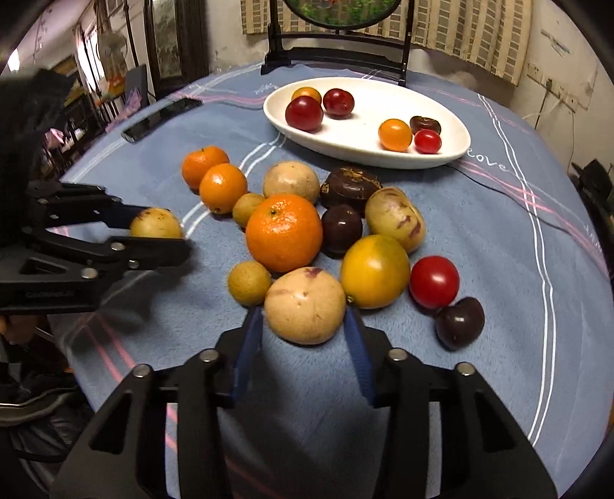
Question: If an object sitting exactly at the photo's centre swapped places with the small red tomato at column 433, row 279, which way would the small red tomato at column 433, row 279 move, left or right?
Answer: left

Question: Ignoring the half of the frame that the small red tomato at column 433, row 279 is in, which half remains to look at, left or right?
Answer: left

